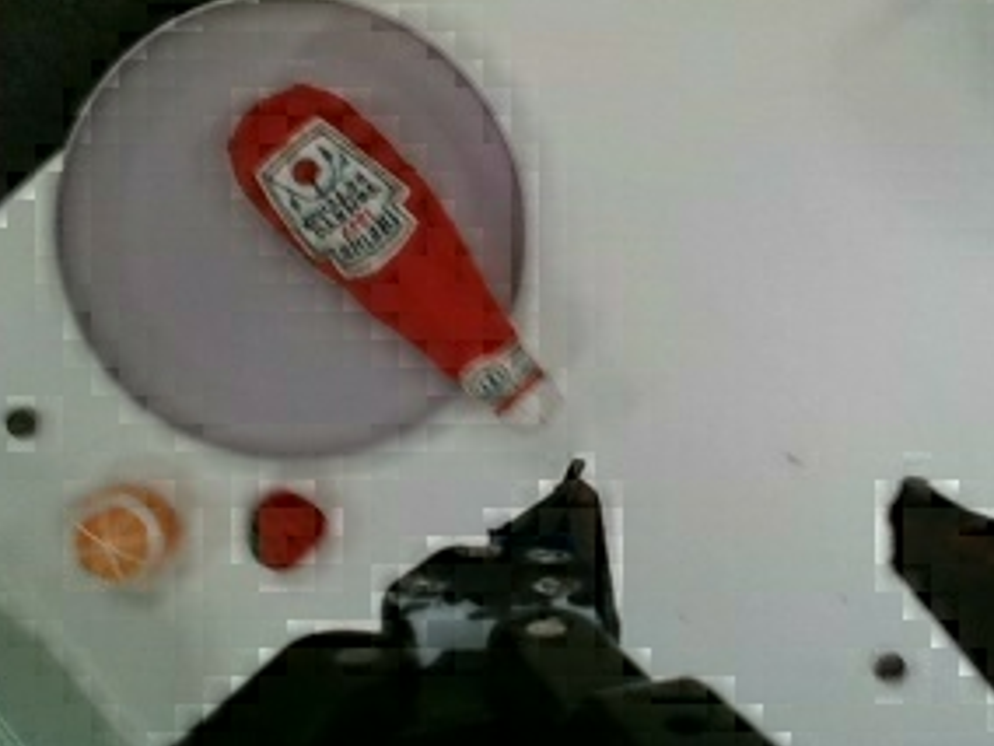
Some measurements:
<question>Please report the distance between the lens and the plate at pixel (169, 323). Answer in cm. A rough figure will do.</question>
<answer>56 cm</answer>
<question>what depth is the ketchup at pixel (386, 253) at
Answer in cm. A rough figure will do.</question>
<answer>53 cm</answer>
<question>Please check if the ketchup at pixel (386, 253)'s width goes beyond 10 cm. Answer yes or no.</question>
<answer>no</answer>
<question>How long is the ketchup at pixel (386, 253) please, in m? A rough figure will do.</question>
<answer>0.21 m</answer>
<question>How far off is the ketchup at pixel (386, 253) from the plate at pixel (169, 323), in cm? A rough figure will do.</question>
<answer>13 cm</answer>
